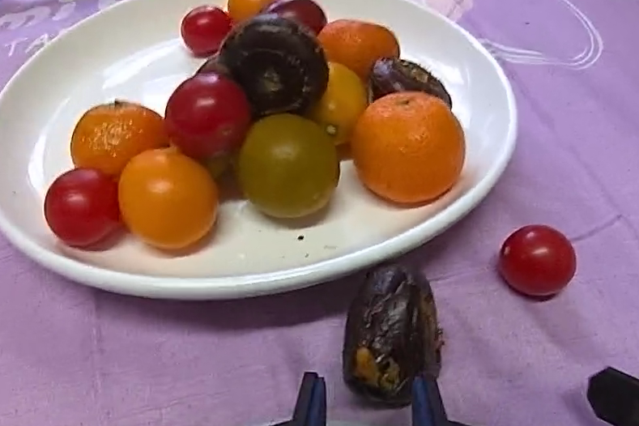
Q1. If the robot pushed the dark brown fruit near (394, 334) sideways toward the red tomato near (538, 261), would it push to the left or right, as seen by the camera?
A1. Right.

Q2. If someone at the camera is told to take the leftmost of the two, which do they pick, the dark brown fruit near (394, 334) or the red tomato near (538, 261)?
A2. The dark brown fruit.

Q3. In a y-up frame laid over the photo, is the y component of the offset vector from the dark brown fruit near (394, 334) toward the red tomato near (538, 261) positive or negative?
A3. Positive.

